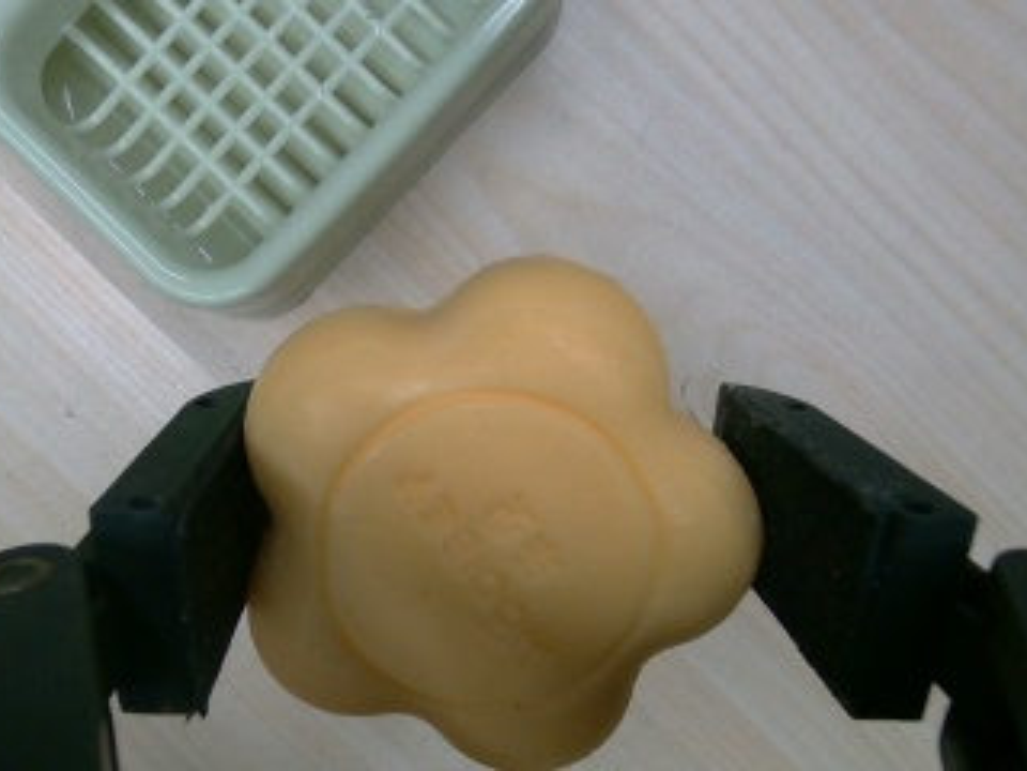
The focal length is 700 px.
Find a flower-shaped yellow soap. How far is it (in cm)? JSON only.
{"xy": [511, 541], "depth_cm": 7.2}
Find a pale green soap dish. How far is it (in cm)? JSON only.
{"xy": [229, 123], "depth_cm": 16.1}
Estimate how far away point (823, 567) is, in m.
0.07
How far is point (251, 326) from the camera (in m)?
0.18
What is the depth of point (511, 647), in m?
0.07
